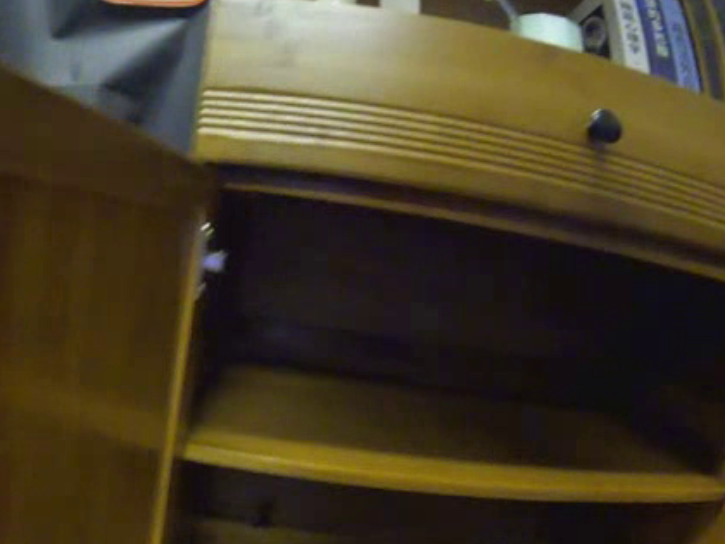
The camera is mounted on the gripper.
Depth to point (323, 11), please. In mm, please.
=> 324
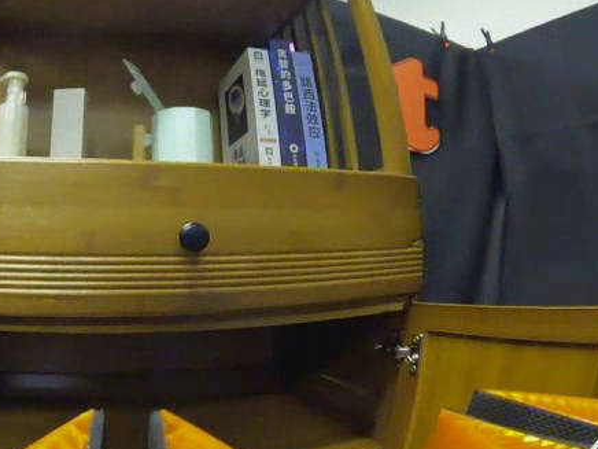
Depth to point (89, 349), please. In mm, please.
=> 598
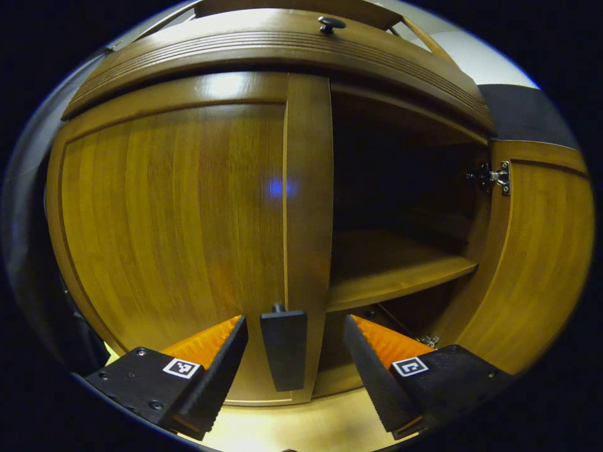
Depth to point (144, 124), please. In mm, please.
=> 90
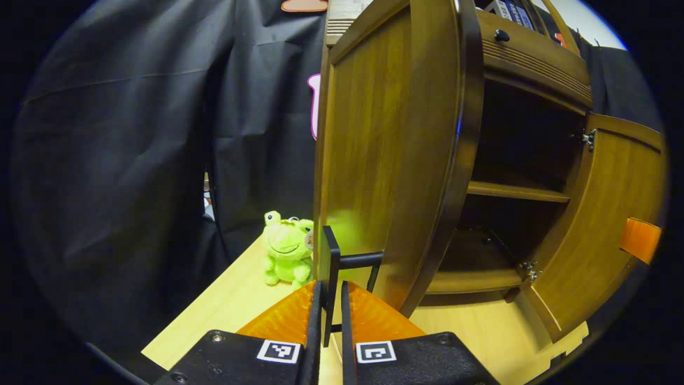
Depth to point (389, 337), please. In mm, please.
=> 68
